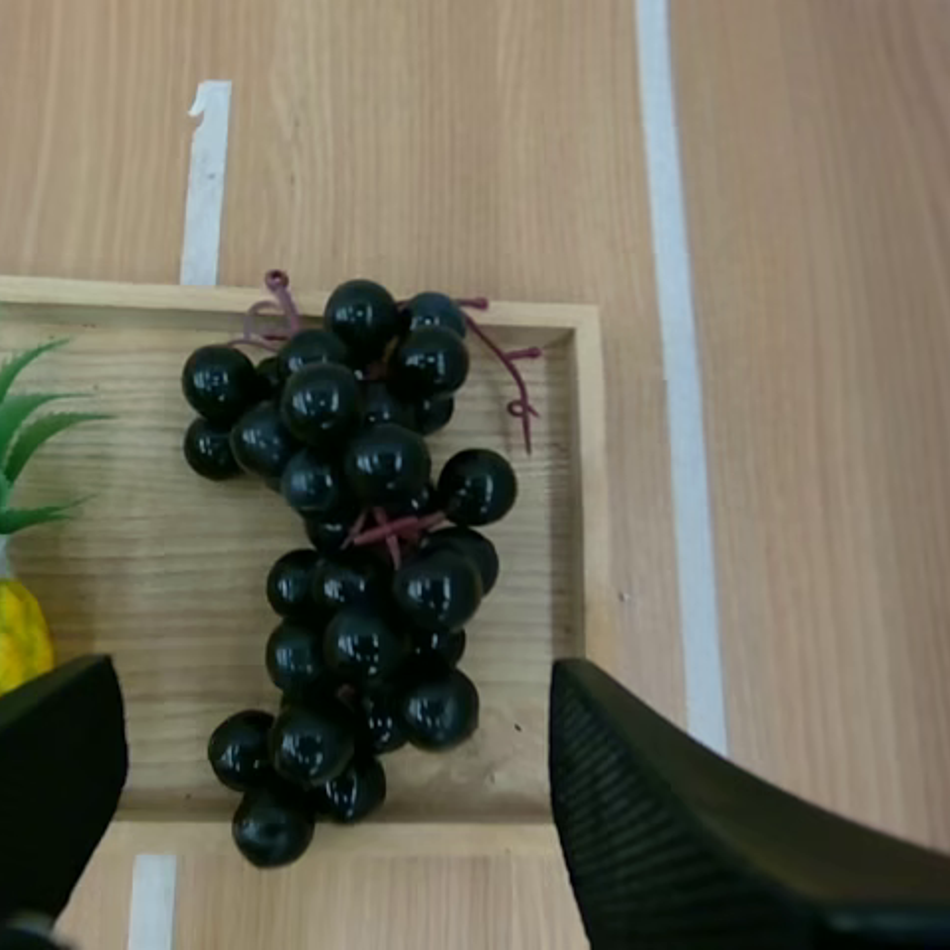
(1) Please report the distance between the lens and the grape seen at [477, 489]. I need it in inches. Roughly is fine. Just the number.
Solution: 8
(2) Tell me if the grape seen at [477, 489] is wider than 2 inches.
Solution: no
